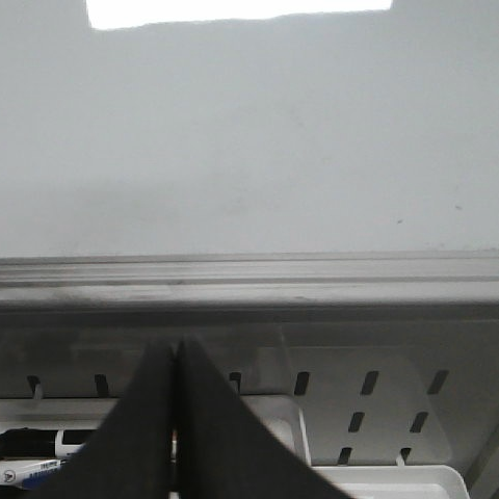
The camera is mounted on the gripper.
1. A person stands across from the camera looking straight at it. To that person, is the red-capped marker at (12,475) on the left or right side of the ledge at (174,274)?
right
2. Suppose someone at the camera is told the ledge at (174,274) is rightward of the red-capped marker at (12,475). Were they told the truth?
yes
3. In the OpenGL convention, where the camera looks down the negative z axis, which object has the more negative z value, the ledge at (174,274) or the red-capped marker at (12,475)?
the red-capped marker
4. In a NumPy image array indexed as img[row, col] with row 0 at the top, is the row index of the ledge at (174,274) smaller than that of the red-capped marker at (12,475)?
yes
